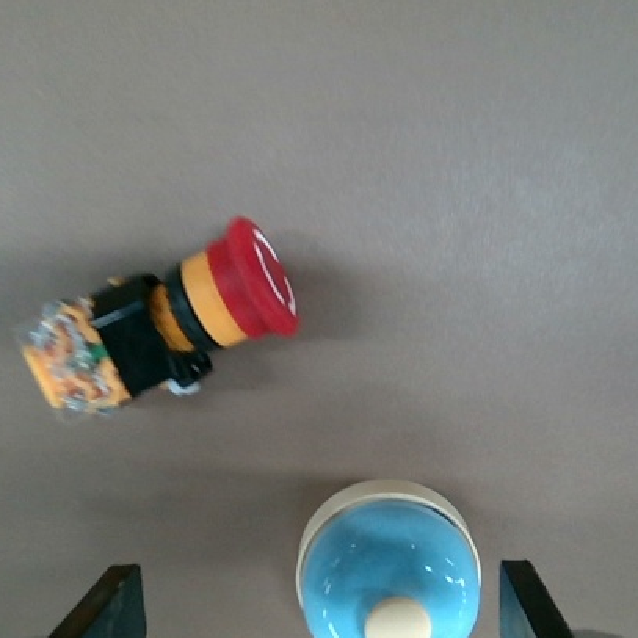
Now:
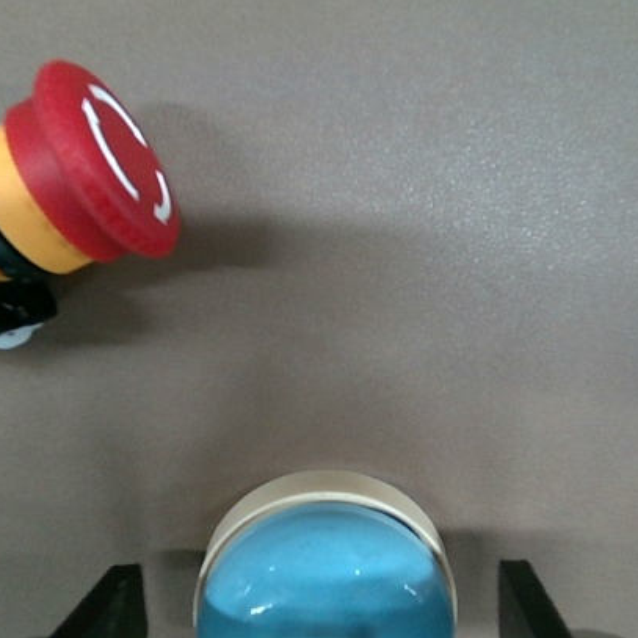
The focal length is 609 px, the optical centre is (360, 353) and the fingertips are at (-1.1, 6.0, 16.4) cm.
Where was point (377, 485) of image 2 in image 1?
[425, 488]
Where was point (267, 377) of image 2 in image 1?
[350, 411]
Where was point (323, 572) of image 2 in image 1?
[390, 545]
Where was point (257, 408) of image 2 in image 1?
[343, 433]
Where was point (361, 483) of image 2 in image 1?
[415, 487]
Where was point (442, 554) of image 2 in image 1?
[470, 539]
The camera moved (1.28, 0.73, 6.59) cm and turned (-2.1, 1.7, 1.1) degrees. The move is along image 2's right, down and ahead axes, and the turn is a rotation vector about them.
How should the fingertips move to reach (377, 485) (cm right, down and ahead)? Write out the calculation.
In image 1: (425, 488)
Lens distortion: small
Without the rotation = (425, 488) rotated by (2.1, -1.7, -1.1) degrees = (409, 463)
Parallax in x = 409 - 377 = 32 px
Pixels from centre = 409 - 360 = 49 px
Depth = (focal length × move right - pixels from centre × move ahead) / parallax = (609 × 1.28 - 49 × 6.59) / 32 = (779.52 - 322.91) / 32 = 456.61 / 32 = 14.3 cm
Right of the camera = (x - centre x) × depth / focal length = (377 - 360) × 14.3 / 609 = 0.4 cm
Down from the camera = (y - centre y) × depth / focal length = (485 - 353) × 14.3 / 609 = 3.1 cm
From the fingertips = (right, down, depth) - fingertips = (0.4, 3.1, 14.3) - (-1.1, 6.0, 16.4) = (1.5, -2.9, -2.1) cm
Is that point where the fingertips would close? no
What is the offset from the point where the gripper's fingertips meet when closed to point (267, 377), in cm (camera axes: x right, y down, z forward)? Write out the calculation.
In image 1: (350, 411)
Lens distortion: small
Without the rotation = (350, 411) rotated by (2.1, -1.7, -1.1) degrees = (333, 389)
Parallax in x = 333 - 267 = 66 px
Pixels from centre = 333 - 360 = -27 px
Depth = (focal length × move right - pixels from centre × move ahead) / parallax = (609 × 1.28 - (-27) × 6.59) / 66 = (779.52 - (-177.93)) / 66 = 957.45 / 66 = 14.5 cm
Right of the camera = (x - centre x) × depth / focal length = (267 - 360) × 14.5 / 609 = -2.2 cm
Down from the camera = (y - centre y) × depth / focal length = (377 - 353) × 14.5 / 609 = 0.6 cm
From the fingertips = (right, down, depth) - fingertips = (-2.2, 0.6, 14.5) - (-1.1, 6.0, 16.4) = (-1.1, -5.4, -1.9) cm
Is that point where the fingertips would close? no
